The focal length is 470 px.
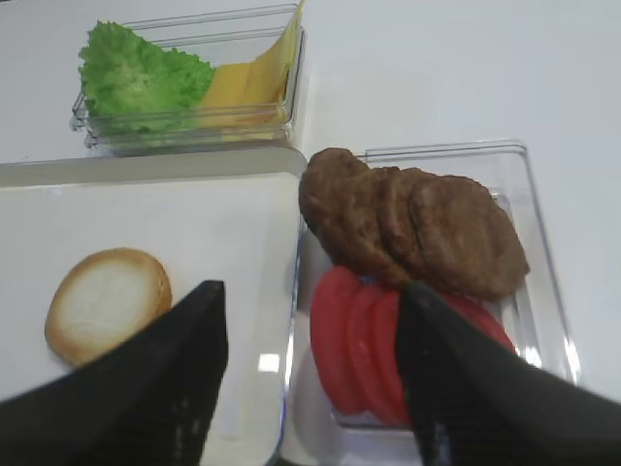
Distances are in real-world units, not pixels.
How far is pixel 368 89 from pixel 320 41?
9.8cm

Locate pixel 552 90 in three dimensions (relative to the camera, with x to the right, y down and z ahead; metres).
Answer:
(0.211, -0.112, 0.420)

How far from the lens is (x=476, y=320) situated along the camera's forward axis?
0.999 feet

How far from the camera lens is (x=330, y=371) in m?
0.254

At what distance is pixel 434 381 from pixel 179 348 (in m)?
0.048

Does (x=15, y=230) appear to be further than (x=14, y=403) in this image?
Yes

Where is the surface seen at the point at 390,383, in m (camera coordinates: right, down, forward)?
(0.042, 0.090, 0.260)

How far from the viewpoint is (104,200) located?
0.443 meters

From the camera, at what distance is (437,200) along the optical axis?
1.012 feet

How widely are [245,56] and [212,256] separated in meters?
0.231

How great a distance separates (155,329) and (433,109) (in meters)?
0.389

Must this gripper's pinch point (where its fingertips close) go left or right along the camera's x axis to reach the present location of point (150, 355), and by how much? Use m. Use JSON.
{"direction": "left", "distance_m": 0.027}

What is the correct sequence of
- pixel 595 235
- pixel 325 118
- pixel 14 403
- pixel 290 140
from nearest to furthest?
pixel 14 403 < pixel 595 235 < pixel 290 140 < pixel 325 118

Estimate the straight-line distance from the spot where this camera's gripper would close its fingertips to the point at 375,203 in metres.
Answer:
0.199

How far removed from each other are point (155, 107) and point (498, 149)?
0.305 m

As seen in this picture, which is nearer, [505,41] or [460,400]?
[460,400]

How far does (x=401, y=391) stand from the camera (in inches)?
10.15

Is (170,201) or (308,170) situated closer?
(308,170)

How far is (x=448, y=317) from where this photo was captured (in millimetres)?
97

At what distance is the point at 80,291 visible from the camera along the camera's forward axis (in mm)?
369

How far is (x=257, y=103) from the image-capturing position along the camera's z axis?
0.389 m

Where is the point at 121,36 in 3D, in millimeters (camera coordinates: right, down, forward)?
(-181, -172, 451)

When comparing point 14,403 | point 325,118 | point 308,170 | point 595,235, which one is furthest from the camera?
point 325,118

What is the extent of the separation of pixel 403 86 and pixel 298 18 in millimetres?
121

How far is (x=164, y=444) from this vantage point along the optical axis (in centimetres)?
7.6

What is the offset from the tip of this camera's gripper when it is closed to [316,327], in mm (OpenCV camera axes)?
(2, 34, 135)

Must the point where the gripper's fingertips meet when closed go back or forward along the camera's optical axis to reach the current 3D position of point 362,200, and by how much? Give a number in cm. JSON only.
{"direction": "forward", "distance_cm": 18.6}
